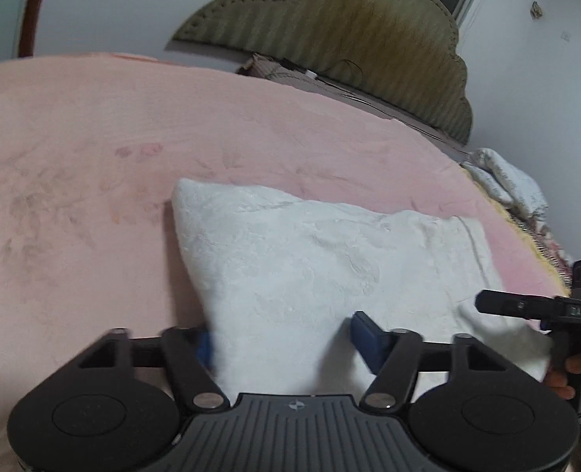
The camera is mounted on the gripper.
In camera coordinates, the point at x=384, y=402 has a depth of 0.06 m.
Straight-line distance, the point at x=431, y=180 to the point at x=368, y=26: 1.18 m.
The z-distance from the camera to the point at x=368, y=26 is 1.18 m.
In camera coordinates, the point at x=380, y=134 has a depth of 0.60 m.
In camera coordinates, the point at x=193, y=79 has a depth of 0.44 m.
The point at x=340, y=401 appears at a camera distance of 0.06 m.
From the viewpoint of this photo, the point at x=431, y=180 is 0.52 m away.
The point at x=380, y=134 and the point at x=384, y=402 are 0.63 m apart.
